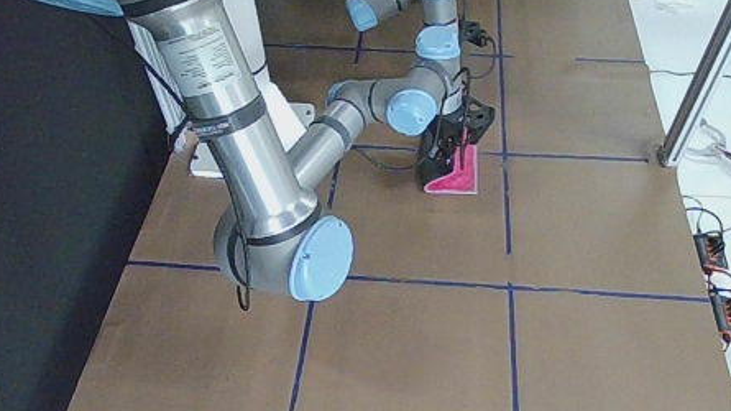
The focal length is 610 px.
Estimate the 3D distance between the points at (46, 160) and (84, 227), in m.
0.20
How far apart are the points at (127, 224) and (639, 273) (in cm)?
118.0
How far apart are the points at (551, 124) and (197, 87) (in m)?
1.07
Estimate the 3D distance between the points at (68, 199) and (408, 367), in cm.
74.1
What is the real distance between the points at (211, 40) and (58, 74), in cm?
63.5
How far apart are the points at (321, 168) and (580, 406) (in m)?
0.62
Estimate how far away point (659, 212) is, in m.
1.35
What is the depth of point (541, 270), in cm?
126.1
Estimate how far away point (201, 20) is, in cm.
63.5
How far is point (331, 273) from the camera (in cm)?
82.9
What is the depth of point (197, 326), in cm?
118.4
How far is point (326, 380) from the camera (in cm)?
111.5
